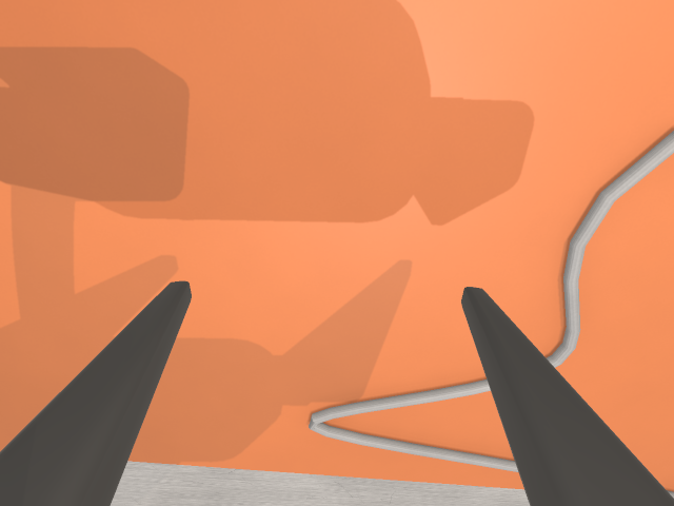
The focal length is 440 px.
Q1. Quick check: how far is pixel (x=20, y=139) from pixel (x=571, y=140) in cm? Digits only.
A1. 17.3

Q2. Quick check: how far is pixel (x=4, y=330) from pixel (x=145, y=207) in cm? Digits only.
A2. 8.9

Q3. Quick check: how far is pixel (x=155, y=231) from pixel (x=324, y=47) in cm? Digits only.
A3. 8.5

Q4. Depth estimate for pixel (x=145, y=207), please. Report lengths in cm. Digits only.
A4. 15.1

